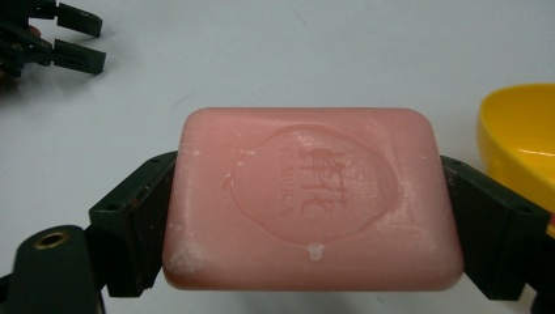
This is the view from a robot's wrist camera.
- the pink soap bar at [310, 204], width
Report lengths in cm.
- Around 5.1 cm, I'd say.
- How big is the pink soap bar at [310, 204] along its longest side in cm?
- Approximately 7.6 cm.
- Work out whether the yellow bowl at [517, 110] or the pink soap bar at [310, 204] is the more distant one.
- The yellow bowl lies farther out.
